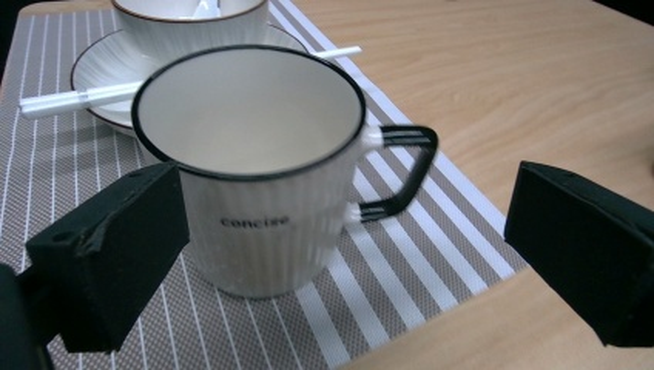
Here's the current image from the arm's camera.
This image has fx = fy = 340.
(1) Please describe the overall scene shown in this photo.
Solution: A white ribbed mug with a black rim and handle, bearing the word "concise", stands on a grey and white striped placemat on a light wooden table. Behind it, a white bowl rests on a plate, with a slender white utensil lying across the plate. Two dark gripper fingers extend into view from the left and right sides.
(2) How much is the distance from the striped mat near (400, 270) to the spot at (233, 265) in inches? Tell me briefly.
Solution: About 3.8in, straight-line.
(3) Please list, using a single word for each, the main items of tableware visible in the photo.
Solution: Mug, bowl, plate, chopsticks, placemat
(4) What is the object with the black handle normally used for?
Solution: Holding and drinking beverages.
